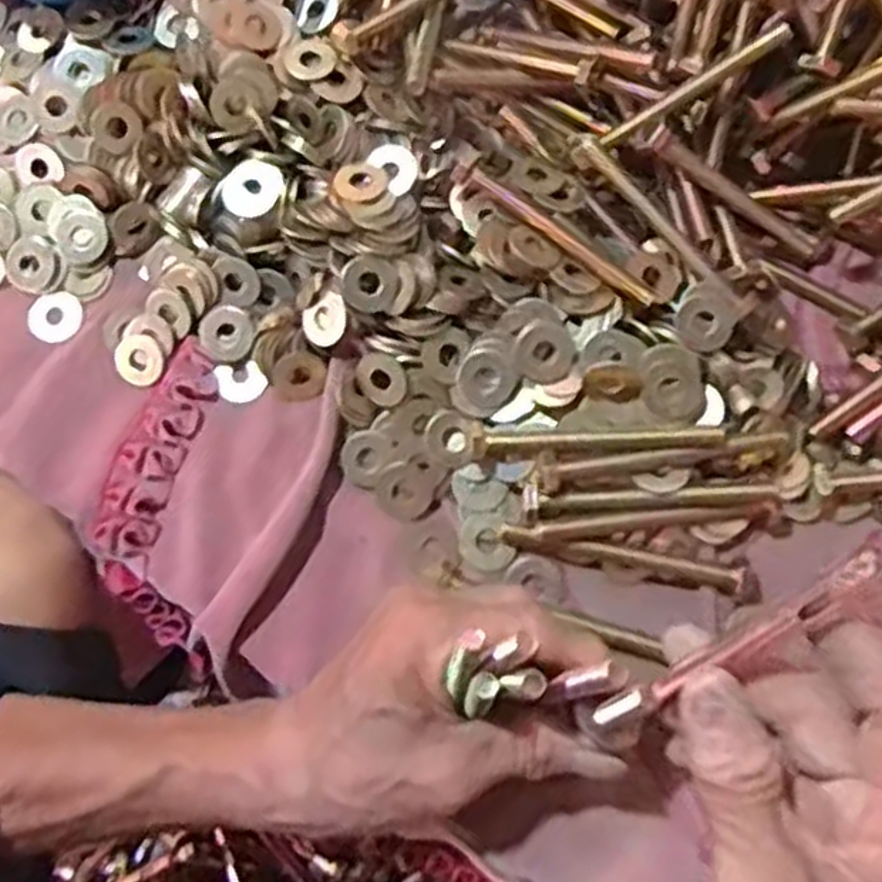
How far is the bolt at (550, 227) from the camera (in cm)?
44.2
